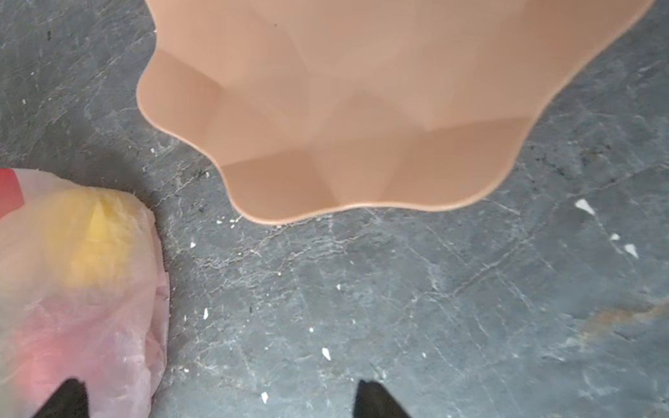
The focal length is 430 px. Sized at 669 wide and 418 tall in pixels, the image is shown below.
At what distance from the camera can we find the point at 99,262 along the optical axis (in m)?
0.254

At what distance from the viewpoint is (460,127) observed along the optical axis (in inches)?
8.81

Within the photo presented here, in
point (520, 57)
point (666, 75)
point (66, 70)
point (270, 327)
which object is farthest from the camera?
point (66, 70)

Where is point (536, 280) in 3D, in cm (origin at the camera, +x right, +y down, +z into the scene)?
(9.5, 3.1, 25.5)

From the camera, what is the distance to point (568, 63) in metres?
0.200

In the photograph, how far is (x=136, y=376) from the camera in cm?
26.5

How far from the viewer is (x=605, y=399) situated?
0.819ft

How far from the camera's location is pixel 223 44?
0.269 m

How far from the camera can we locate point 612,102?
247 mm

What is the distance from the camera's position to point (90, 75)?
327mm

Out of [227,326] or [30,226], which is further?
[227,326]

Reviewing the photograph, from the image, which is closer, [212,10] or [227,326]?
[212,10]

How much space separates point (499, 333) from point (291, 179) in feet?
0.423

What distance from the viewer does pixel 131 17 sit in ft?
1.039

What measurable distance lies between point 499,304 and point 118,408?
0.224 m

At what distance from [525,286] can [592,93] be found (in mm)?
96

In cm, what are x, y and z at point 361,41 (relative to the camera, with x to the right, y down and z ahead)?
(1.5, -9.8, 27.0)

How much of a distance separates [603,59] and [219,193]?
0.737 feet

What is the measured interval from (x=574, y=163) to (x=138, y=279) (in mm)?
256

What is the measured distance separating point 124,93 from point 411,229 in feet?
0.782

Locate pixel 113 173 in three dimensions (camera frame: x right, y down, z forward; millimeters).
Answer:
(-179, -26, 319)

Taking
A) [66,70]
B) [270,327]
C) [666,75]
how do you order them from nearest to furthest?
[666,75], [270,327], [66,70]
